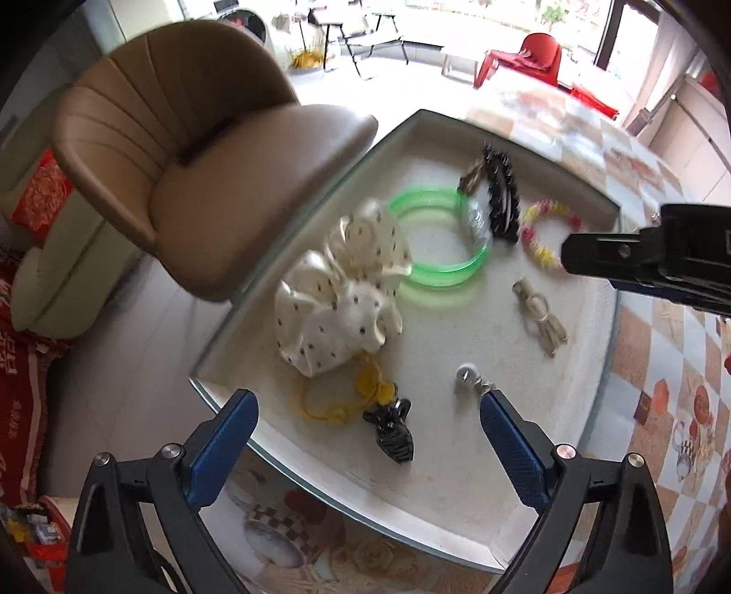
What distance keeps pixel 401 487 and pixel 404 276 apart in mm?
121

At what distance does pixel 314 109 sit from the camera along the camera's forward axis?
1.571 ft

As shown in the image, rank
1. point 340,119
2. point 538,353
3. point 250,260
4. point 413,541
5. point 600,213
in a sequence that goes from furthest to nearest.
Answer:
point 340,119 > point 250,260 > point 600,213 > point 538,353 > point 413,541

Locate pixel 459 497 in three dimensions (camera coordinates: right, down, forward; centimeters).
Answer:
(5.3, 10.8, 13.3)

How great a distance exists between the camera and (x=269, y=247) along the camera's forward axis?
390 mm

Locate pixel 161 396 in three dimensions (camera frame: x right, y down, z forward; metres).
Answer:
(-0.708, 0.285, 0.739)

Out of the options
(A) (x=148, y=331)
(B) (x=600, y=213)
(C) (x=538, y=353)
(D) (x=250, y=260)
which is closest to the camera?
(C) (x=538, y=353)

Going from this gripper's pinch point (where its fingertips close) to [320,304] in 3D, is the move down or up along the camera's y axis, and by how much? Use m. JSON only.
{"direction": "up", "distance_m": 0.039}

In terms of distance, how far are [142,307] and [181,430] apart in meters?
0.519

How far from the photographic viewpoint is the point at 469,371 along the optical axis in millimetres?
150

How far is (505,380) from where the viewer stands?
0.154m

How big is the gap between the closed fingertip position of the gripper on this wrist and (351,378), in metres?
0.030

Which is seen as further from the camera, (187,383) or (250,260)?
(187,383)

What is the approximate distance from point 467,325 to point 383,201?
0.374 ft

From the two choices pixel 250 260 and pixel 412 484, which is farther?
pixel 250 260

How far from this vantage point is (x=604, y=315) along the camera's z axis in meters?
0.147

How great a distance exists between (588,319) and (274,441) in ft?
0.753

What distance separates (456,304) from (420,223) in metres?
0.066

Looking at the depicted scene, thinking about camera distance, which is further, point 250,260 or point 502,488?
point 250,260

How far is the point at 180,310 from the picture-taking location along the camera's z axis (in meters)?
0.840

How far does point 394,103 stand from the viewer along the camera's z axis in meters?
1.188

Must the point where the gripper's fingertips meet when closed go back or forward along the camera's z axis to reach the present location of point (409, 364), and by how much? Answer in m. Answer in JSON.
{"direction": "forward", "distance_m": 0.031}

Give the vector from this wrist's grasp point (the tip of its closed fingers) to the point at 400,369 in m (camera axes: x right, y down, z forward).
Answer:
(0.018, -0.002, 0.030)

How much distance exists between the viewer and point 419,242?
19.1cm

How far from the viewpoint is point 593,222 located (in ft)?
0.623

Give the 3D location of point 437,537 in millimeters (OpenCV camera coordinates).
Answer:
(38, 125, 117)

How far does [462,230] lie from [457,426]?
0.135m
